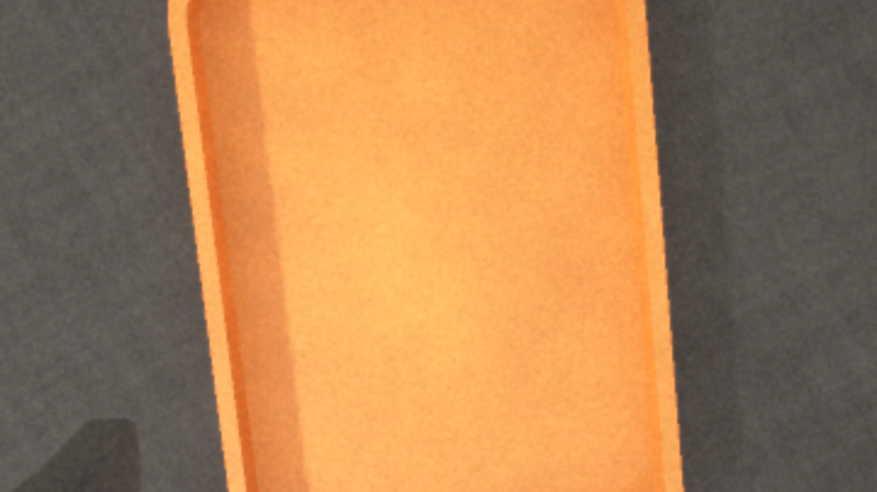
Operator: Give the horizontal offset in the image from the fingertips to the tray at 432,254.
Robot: Something like 1.3 cm to the left.
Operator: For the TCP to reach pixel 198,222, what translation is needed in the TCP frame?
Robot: 7.4 cm to the left, 0.4 cm up and 10.5 cm forward.
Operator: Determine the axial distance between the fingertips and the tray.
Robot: That'd be 11.6 cm.
